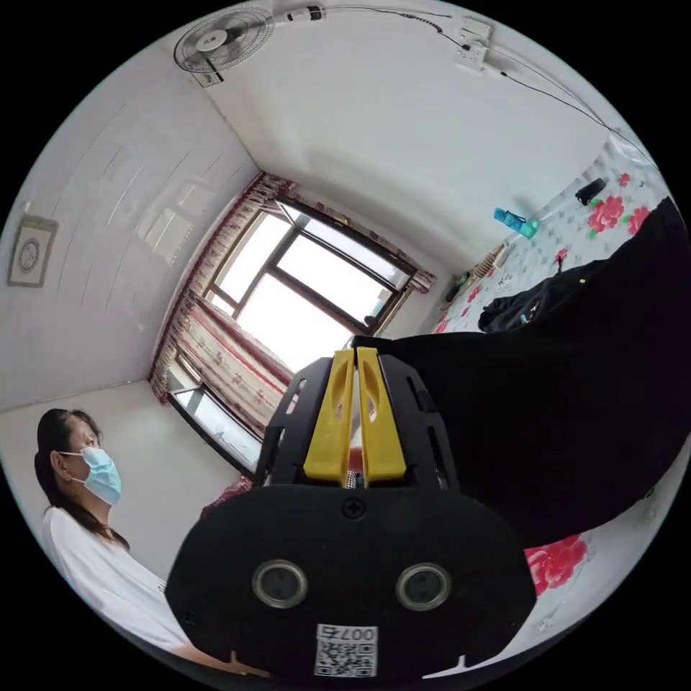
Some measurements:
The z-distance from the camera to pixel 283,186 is 1.68 m.
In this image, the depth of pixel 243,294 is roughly 2.21 m.
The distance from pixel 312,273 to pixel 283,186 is 1.07 m.
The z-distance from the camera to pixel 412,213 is 1.31 m.
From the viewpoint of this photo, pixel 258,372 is 2.17 m away.
